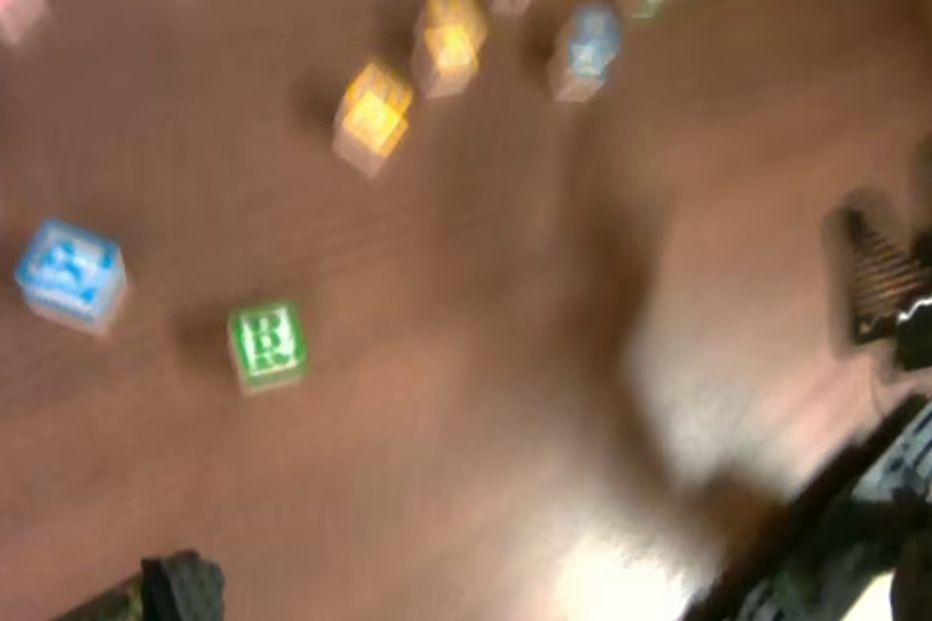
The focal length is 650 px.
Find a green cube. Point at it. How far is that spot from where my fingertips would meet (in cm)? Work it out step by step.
Where the fingertips would meet: pixel (531, 585), depth: about 9.5 cm
Green cube: pixel (266, 333), depth: about 32.3 cm
Forward = object depth - fingertip depth = 32.3 - 9.5 = 22.8 cm
Right of the fingertips: about -13.6 cm
Down from the fingertips: about -4.6 cm
Straight-line distance = sqrt(forward^2 + right^2 + down^2) = sqrt(22.8^2 + (-13.6)^2 + (-4.6)^2) = 26.9 cm
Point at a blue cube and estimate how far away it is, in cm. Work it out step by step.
Pixel: (72, 277)
Opposite edges: (56, 317), (89, 233)
Apparent size = sqrt((89 - 56)^2 + (317 - 233)^2) = 90 px
Actual size: about 4.3 cm
Depth = focal length * actual size / apparent size = 650 * 4.3 / 90 = 31.1 cm
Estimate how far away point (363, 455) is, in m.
0.371
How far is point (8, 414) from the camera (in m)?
0.299
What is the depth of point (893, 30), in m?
0.774
